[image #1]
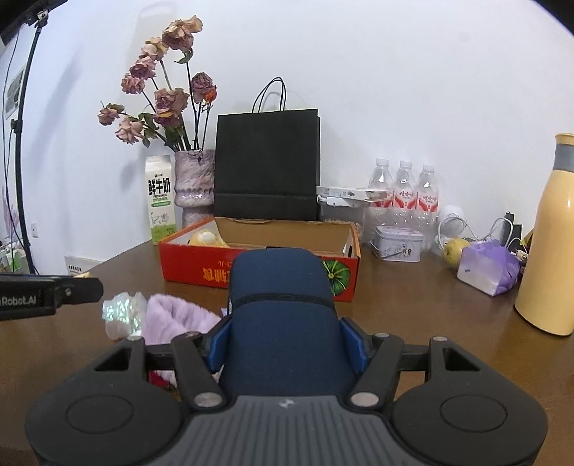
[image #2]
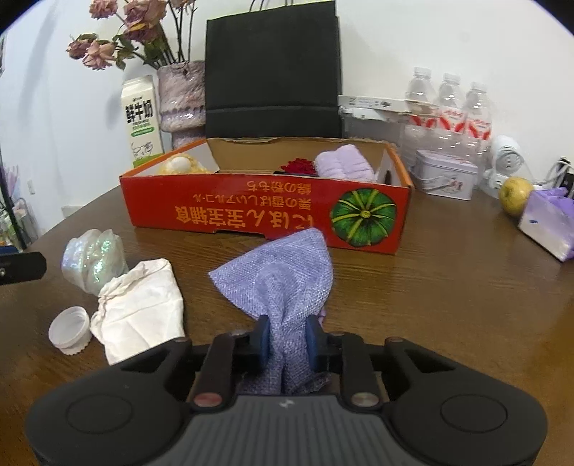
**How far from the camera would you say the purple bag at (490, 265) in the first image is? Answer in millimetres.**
388

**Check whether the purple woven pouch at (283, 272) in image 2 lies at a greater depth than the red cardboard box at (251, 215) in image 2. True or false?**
false

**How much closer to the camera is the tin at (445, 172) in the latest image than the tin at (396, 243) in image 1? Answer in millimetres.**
187

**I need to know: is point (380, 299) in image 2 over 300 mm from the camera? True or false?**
false

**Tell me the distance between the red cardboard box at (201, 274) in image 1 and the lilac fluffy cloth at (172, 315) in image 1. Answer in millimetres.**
218

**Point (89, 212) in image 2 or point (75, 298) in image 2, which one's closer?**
point (75, 298) in image 2

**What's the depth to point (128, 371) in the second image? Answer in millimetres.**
66

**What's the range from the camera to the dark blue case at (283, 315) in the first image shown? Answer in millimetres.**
124

